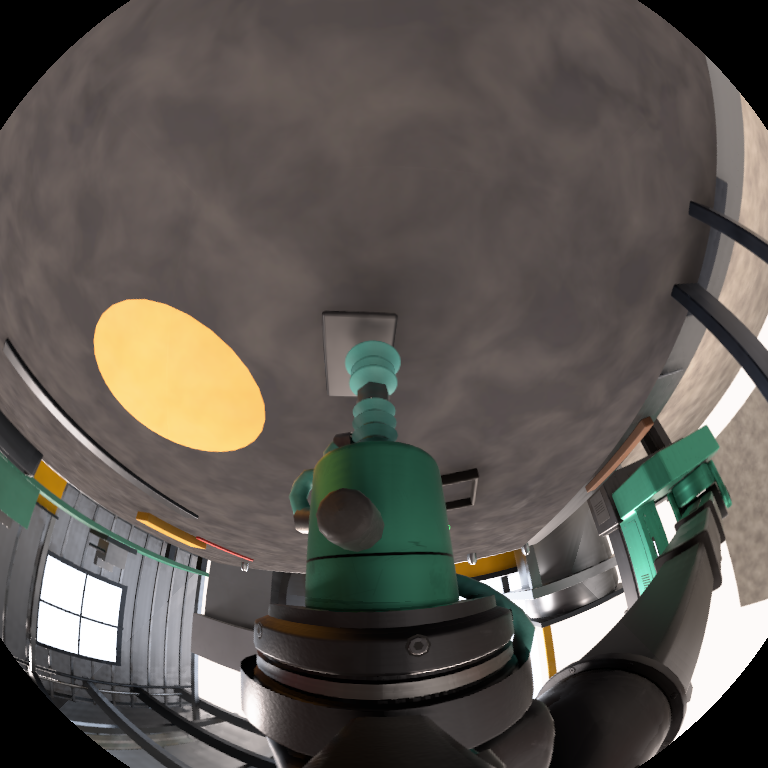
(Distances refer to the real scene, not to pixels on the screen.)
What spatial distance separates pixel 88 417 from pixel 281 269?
281 mm

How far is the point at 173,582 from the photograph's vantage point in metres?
3.908

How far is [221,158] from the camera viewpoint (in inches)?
2.63

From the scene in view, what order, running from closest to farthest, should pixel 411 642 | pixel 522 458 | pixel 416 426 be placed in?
pixel 411 642 → pixel 416 426 → pixel 522 458

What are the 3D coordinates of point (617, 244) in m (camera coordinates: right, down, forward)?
(0.119, -0.071, 0.093)

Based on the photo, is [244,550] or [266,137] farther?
[244,550]

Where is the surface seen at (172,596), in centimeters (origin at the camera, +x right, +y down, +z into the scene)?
(-485.2, 487.5, 366.9)

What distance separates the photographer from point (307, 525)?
7.4 cm

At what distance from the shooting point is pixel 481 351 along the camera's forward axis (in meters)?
0.141

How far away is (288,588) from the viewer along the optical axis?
4.461 ft

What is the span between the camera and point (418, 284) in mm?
114

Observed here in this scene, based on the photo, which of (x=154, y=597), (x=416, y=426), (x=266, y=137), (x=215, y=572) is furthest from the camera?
(x=154, y=597)

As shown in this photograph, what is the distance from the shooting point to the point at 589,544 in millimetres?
1010

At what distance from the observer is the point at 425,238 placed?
99 mm

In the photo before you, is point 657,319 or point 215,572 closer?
point 657,319

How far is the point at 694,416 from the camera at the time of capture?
2125 millimetres

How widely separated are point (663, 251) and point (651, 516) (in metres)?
0.815

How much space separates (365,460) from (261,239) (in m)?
0.093

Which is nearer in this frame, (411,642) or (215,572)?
(411,642)

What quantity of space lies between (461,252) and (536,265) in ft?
0.124

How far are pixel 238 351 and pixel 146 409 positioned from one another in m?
0.117

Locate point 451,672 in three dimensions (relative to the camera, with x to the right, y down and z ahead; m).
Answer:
(0.011, 0.047, 0.026)

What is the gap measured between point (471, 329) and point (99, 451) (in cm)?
41.1
